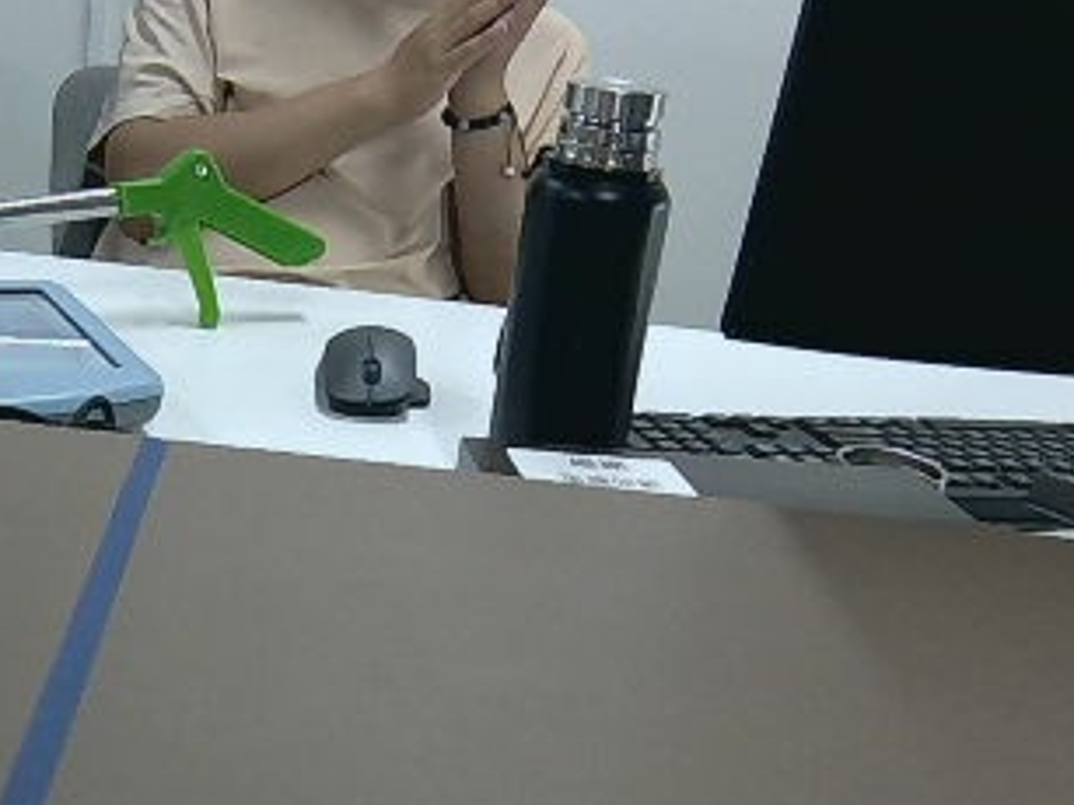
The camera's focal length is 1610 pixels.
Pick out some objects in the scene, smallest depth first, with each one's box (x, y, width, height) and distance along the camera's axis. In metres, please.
black thermos bottle: [490, 80, 178, 368], 0.754 m
black computer mouse: [315, 326, 115, 94], 0.990 m
green reacher grabber tool: [115, 150, 210, 179], 1.095 m
white chair: [49, 63, 70, 196], 1.659 m

